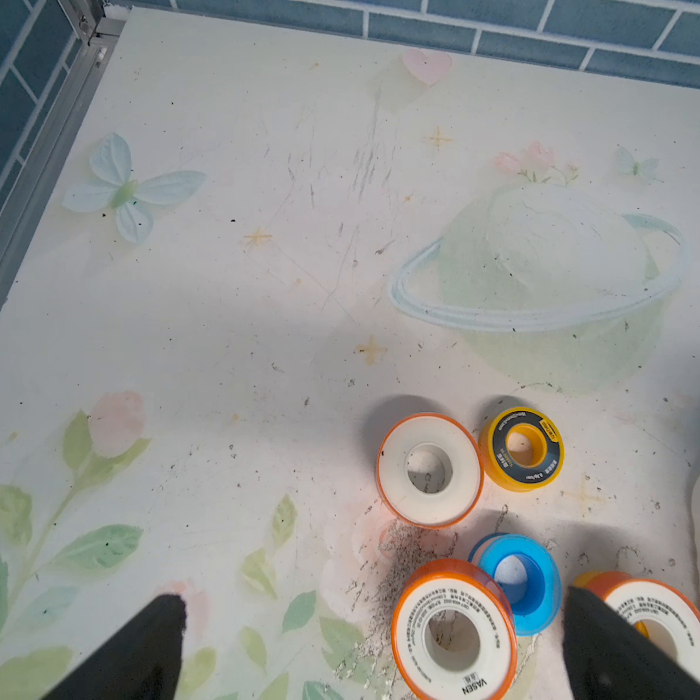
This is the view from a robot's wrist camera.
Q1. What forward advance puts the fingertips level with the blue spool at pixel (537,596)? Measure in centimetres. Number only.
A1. 10.3

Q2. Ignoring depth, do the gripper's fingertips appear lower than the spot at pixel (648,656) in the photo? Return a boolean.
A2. False

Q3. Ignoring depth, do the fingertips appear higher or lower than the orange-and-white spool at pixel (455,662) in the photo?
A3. Higher

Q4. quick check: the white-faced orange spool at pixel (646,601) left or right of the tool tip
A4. right

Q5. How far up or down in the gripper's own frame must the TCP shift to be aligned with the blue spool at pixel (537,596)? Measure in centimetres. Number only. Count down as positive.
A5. 14.5

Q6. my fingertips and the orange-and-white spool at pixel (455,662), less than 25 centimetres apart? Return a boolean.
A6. True

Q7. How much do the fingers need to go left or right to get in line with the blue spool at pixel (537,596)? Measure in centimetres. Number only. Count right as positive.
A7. 10.7

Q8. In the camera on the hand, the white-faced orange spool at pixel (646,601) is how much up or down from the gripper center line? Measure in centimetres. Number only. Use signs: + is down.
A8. 12.5

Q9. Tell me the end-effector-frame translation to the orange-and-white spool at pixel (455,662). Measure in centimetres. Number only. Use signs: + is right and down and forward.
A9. 5.1, 16.0, 7.4

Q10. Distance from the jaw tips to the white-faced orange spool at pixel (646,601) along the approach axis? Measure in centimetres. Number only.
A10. 8.6

